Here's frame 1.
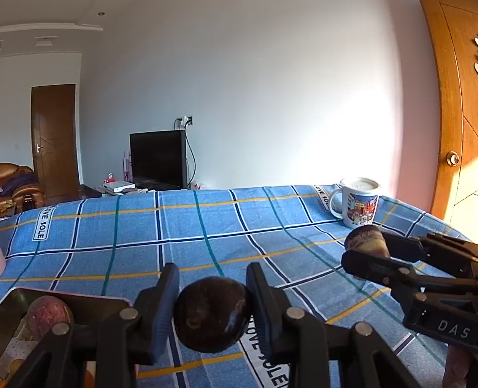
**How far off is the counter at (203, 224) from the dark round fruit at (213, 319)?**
Around 330 millimeters, point to point.

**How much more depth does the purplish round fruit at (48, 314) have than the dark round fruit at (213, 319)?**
It's 42 millimeters farther away.

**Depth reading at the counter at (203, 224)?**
Roughly 412 millimeters from the viewpoint.

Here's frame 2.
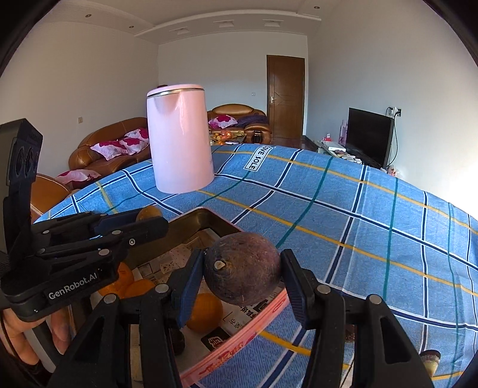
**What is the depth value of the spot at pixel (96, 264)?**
About 65 millimeters.

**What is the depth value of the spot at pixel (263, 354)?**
117 millimeters or so.

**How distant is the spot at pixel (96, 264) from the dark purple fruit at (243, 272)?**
They're about 77 millimeters apart.

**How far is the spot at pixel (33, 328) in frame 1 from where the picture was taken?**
About 114 millimeters from the camera.

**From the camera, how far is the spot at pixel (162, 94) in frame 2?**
258 millimeters.

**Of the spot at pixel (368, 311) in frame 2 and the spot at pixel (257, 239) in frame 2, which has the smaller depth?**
The spot at pixel (368, 311) in frame 2, it seems.

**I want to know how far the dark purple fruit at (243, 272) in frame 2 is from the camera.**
The camera is 94 millimeters from the dark purple fruit at (243, 272) in frame 2.

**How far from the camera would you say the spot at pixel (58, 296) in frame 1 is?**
Around 156 millimeters.

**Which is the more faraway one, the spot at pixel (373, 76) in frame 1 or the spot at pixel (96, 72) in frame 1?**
The spot at pixel (96, 72) in frame 1 sits farther back.

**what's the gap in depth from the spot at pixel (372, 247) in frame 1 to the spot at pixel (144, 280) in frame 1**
Estimated 122 millimeters.

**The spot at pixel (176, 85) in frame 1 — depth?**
It's roughly 1754 millimeters from the lens.

